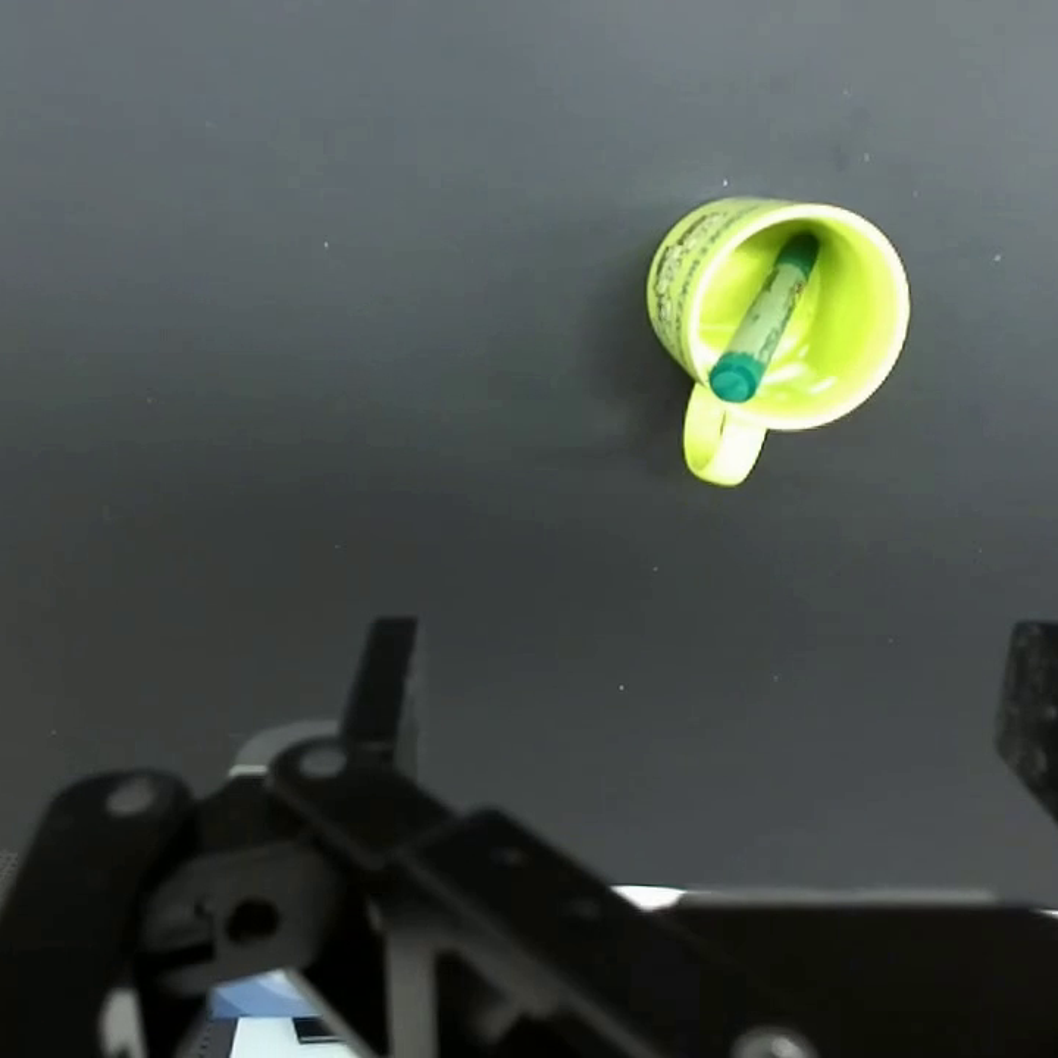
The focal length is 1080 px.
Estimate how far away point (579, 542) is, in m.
0.54
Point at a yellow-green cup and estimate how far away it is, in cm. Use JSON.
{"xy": [710, 269], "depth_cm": 40.8}
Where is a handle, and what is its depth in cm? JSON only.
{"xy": [723, 465], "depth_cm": 45.5}
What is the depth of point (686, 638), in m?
0.57
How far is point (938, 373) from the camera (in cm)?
52.9
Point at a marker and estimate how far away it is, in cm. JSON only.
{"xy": [736, 372], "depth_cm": 40.6}
